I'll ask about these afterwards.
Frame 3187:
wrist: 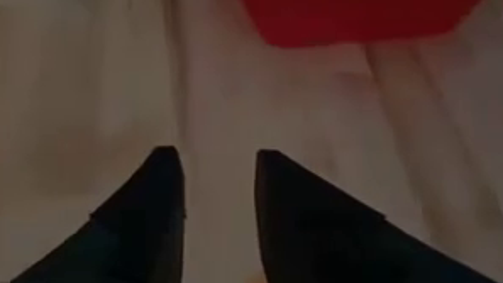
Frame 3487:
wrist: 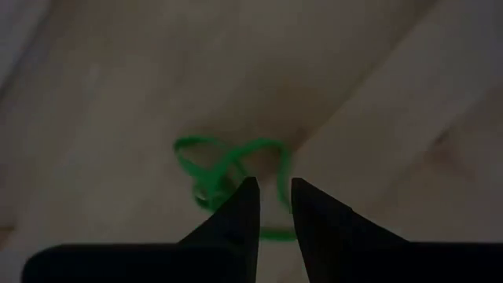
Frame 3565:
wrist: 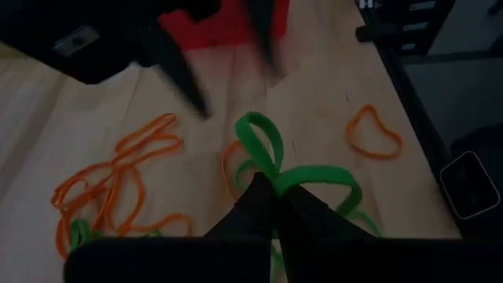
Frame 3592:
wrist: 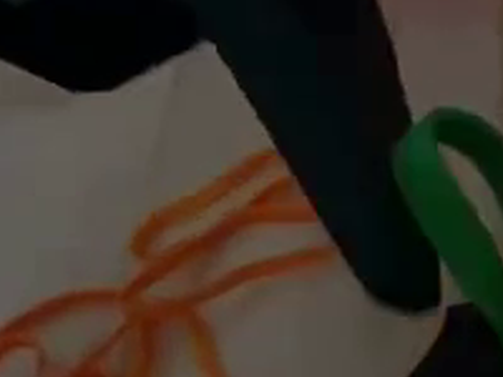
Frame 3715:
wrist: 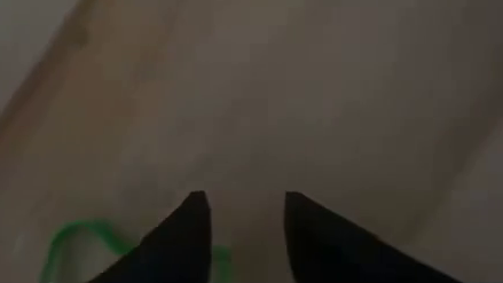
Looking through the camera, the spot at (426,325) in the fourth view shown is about 248 millimeters away.
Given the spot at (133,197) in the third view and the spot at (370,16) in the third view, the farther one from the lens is the spot at (370,16) in the third view.
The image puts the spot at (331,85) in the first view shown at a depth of 375 millimeters.
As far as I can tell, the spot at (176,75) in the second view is 123 millimeters from the camera.
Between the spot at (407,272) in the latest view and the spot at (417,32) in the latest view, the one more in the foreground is the spot at (407,272) in the latest view.
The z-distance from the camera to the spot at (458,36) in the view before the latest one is 318 millimeters.
